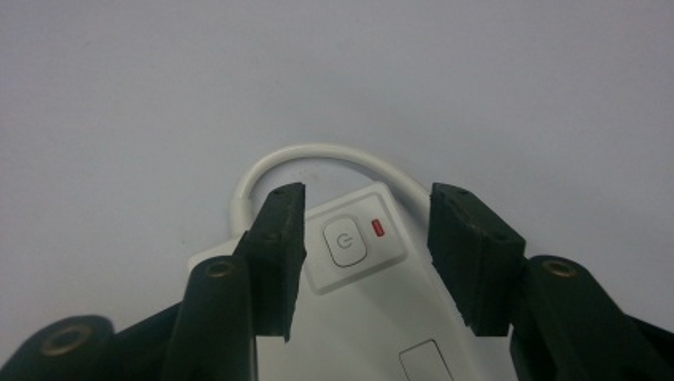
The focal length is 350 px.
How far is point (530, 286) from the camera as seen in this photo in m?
0.066

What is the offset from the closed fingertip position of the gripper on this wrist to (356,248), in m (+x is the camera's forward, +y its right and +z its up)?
(0.014, -0.001, -0.015)

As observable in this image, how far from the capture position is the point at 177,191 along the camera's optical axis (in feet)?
0.555

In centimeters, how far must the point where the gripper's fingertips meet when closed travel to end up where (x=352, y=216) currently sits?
1.9

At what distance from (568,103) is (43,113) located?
280mm

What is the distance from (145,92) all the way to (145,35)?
0.043m

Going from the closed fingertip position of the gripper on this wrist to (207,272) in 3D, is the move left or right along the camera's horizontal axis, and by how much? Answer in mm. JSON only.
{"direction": "left", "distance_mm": 34}

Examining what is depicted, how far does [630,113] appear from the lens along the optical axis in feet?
0.547

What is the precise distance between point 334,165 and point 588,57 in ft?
0.477

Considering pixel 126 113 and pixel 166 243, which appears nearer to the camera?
pixel 166 243

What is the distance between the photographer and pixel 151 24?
0.211 m

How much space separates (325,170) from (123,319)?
0.363 ft

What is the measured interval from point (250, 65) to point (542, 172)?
16.0 centimetres

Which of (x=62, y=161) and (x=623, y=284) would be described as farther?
(x=62, y=161)

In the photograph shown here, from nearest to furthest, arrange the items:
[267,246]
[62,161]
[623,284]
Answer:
[267,246]
[623,284]
[62,161]

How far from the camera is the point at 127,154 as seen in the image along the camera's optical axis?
0.586ft

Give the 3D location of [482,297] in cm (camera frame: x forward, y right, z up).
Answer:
(7.4, 3.2, -2.3)

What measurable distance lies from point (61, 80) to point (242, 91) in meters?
0.110

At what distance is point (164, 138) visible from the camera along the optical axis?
0.181m

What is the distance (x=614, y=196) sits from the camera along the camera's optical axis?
154mm

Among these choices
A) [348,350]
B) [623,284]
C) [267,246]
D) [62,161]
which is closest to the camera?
[267,246]

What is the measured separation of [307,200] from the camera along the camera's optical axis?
0.161m

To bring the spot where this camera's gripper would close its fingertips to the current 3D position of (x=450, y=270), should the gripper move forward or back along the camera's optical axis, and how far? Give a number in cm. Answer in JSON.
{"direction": "back", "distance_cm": 2.4}

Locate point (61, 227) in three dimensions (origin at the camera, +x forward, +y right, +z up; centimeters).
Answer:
(16.7, -13.4, -1.8)

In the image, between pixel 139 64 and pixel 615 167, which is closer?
pixel 615 167

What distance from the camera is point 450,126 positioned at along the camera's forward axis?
171 mm

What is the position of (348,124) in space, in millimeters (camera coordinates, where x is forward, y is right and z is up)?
(176, 6, 33)
